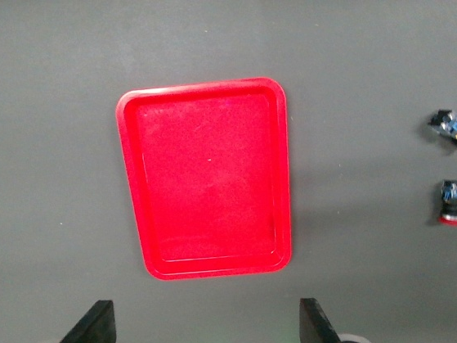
1. Tell me the sideways offset of the red tray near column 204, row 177 relative to the end effector. Report lengths in centimeters.
Left: 3.1 centimeters.
